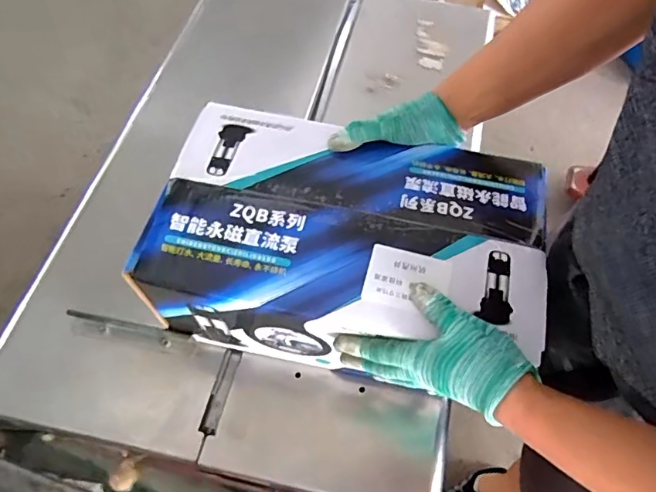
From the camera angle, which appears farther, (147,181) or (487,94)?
(147,181)

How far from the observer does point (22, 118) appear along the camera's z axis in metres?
1.65

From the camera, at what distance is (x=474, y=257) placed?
491mm

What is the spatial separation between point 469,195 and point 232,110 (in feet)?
0.93

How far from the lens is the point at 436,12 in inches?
37.35

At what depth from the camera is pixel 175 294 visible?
1.646 feet

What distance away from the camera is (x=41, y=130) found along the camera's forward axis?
5.510ft

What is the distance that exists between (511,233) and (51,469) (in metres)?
1.18

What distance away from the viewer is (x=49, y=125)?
1.70 metres

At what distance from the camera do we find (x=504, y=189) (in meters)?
0.53

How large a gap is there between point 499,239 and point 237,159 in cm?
28.7

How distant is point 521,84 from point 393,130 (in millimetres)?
137

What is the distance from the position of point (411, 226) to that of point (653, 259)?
0.809 ft

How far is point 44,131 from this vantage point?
168.5 centimetres

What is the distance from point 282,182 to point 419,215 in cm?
14.6

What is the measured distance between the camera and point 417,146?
56.0cm

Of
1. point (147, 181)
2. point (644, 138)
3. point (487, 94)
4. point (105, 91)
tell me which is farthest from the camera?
point (105, 91)

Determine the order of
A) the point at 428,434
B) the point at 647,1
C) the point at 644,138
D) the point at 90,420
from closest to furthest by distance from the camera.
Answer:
1. the point at 644,138
2. the point at 647,1
3. the point at 90,420
4. the point at 428,434

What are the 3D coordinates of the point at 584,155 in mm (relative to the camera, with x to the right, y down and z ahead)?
(834, -294, 1596)

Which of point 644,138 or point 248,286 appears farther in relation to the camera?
point 248,286

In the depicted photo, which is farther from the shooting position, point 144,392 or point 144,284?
point 144,392

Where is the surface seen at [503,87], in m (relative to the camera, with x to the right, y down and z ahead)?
(0.181, -0.163, 0.511)

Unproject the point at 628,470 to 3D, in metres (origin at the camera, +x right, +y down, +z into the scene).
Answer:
(0.210, 0.157, 0.341)
